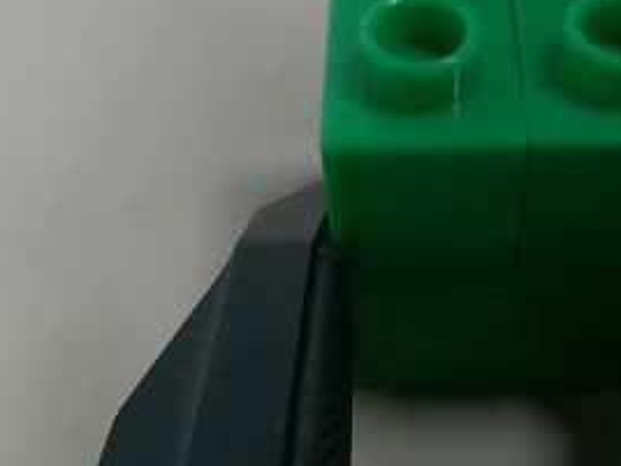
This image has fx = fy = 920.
- Estimate how far from the lens the spot at (615, 8) is. In cm, please.
- From the viewpoint of this photo, the spot at (615, 8) is 7.7 centimetres away.
- What depth does the camera see the spot at (436, 200) at in cm?
- The camera is separated from the spot at (436, 200) by 7.6 centimetres.
- Taking 3.2 centimetres as the threshold, is the spot at (140, 402) beyond it from the camera? (Y/N)
- Y
